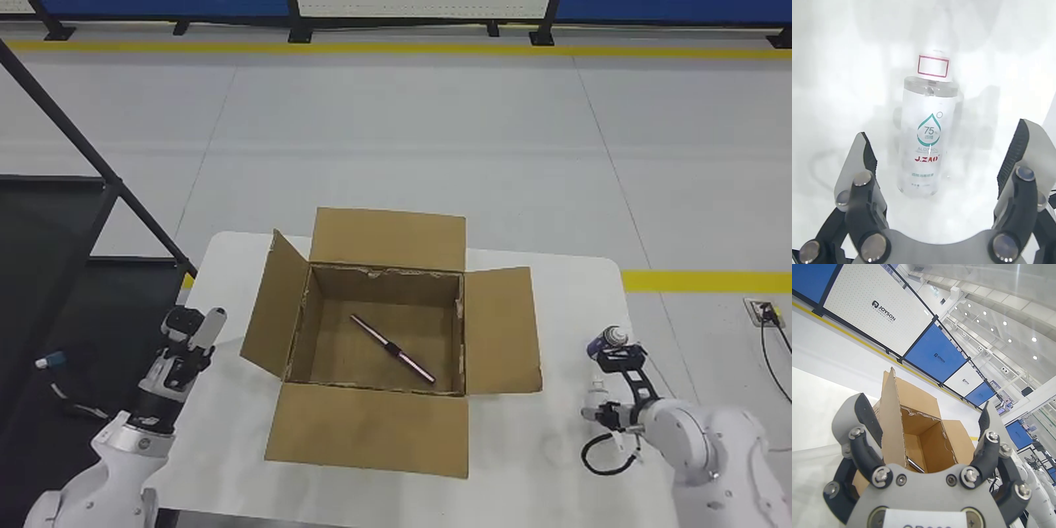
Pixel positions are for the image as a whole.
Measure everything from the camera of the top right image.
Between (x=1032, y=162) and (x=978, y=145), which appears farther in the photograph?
(x=978, y=145)

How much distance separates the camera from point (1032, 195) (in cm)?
6.6

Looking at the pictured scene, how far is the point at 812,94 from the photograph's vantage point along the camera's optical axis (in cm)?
16.2

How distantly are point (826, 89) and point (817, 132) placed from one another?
0.04 metres

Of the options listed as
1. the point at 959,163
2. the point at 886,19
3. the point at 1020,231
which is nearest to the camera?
the point at 1020,231

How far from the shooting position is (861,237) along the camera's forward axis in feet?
0.23

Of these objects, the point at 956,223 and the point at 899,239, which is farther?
the point at 956,223

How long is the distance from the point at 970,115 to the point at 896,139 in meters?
0.07

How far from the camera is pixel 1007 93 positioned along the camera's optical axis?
0.481 ft

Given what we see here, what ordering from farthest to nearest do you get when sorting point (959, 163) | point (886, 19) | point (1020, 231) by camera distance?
point (959, 163)
point (886, 19)
point (1020, 231)

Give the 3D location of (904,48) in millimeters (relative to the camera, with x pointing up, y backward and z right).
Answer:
(65, -139, -17)

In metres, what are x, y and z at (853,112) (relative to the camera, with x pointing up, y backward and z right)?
(0.016, -0.166, -0.063)

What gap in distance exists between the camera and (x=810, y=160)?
195mm

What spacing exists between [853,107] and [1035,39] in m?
0.17

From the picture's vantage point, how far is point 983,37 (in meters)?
0.13

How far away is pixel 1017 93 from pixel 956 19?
0.268 feet

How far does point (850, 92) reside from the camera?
15.8cm

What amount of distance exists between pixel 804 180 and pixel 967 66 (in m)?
0.20

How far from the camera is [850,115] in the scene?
0.548 ft

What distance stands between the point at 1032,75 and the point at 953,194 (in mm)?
144

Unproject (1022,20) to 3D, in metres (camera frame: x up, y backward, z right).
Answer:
(0.087, -0.122, 0.077)

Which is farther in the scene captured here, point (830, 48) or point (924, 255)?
point (830, 48)

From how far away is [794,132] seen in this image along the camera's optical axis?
0.18 meters
